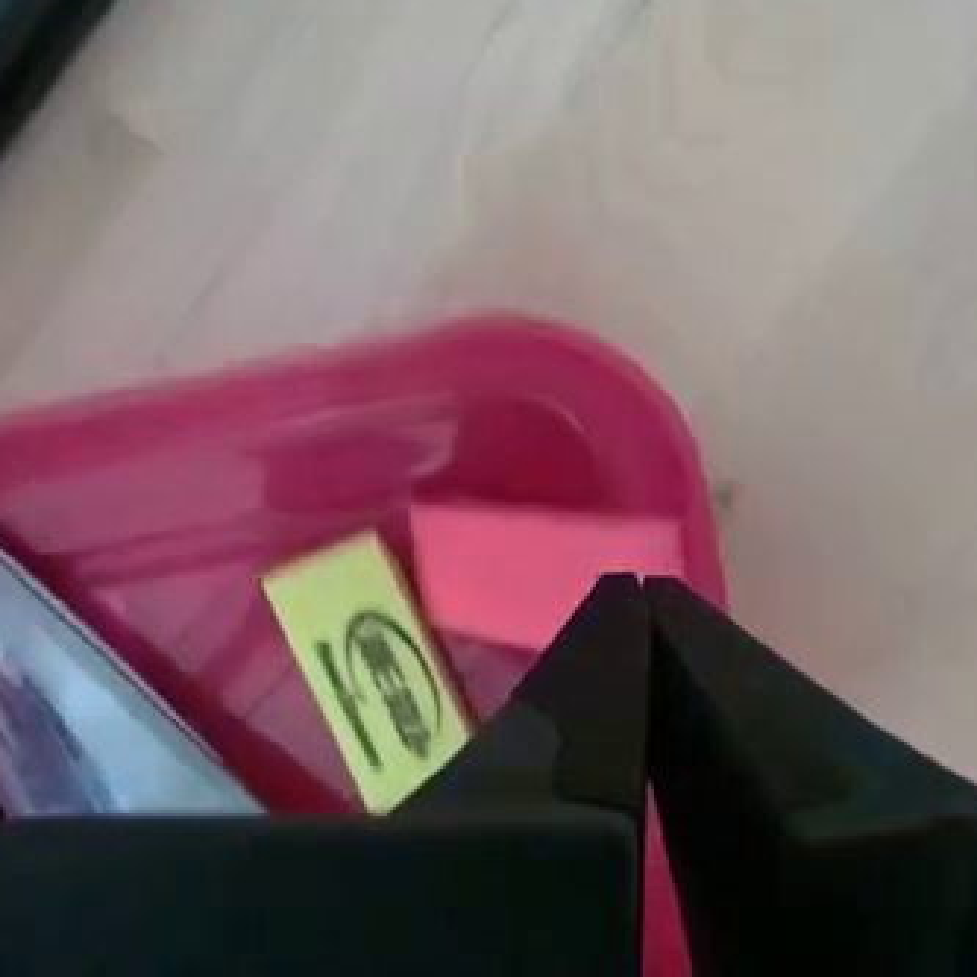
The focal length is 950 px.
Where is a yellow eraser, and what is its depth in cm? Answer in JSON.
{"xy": [371, 667], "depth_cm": 14.6}
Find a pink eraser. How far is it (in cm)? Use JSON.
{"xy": [509, 561], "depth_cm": 13.6}
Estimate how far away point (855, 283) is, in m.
0.15
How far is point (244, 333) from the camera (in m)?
0.15
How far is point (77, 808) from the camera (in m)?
0.14
